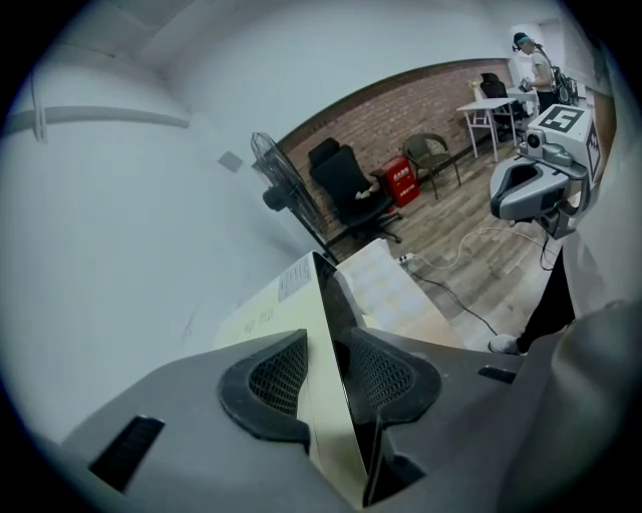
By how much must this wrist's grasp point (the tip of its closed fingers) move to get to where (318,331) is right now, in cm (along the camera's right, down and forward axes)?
(-1.2, 0.3, -0.3)

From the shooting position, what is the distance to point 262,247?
0.994m

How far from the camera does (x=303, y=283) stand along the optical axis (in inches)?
5.48

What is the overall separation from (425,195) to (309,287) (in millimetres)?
2093

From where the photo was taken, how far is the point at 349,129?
1.334 m

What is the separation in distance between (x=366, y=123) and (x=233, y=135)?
1371 mm

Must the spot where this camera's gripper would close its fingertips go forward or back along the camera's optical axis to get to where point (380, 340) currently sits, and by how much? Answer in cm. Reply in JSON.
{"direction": "back", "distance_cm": 3.1}

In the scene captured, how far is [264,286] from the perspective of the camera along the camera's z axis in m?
0.787

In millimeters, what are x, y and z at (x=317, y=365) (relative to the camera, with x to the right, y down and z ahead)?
(-4, 78, 94)

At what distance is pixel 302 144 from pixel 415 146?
134.4cm

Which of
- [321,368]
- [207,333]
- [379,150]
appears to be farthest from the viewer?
[379,150]

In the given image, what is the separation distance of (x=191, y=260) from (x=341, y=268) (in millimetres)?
591

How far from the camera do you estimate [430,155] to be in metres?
1.403

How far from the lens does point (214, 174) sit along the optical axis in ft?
2.990

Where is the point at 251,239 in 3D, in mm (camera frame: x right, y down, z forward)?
(-472, -109, 930)

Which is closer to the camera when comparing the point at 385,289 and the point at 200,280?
the point at 385,289

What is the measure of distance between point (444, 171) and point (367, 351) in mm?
2591

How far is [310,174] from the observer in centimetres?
146.3

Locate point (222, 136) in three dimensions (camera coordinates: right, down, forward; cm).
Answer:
(-92.8, -110.2, 101.2)

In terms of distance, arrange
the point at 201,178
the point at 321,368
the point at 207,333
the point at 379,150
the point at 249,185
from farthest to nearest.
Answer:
the point at 379,150 > the point at 249,185 > the point at 201,178 > the point at 207,333 > the point at 321,368

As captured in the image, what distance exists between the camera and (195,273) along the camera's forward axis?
46.7cm

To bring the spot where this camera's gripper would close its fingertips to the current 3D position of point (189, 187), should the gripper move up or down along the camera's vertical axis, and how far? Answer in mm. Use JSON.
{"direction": "up", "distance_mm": 433}

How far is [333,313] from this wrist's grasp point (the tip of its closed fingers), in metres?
0.012

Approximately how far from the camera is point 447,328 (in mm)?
252

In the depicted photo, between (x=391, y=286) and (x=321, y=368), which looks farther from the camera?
(x=391, y=286)

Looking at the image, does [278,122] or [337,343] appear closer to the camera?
[337,343]

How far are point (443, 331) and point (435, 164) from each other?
1.686 metres
